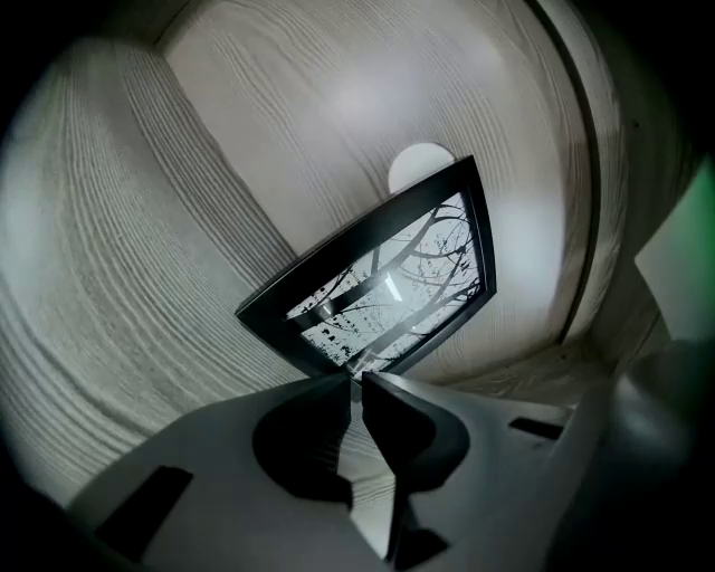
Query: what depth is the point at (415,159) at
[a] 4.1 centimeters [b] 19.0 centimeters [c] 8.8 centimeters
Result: [c] 8.8 centimeters
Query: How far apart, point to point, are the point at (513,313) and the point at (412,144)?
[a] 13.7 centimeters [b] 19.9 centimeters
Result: [b] 19.9 centimeters
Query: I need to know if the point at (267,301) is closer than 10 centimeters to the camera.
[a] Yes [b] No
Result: [a] Yes
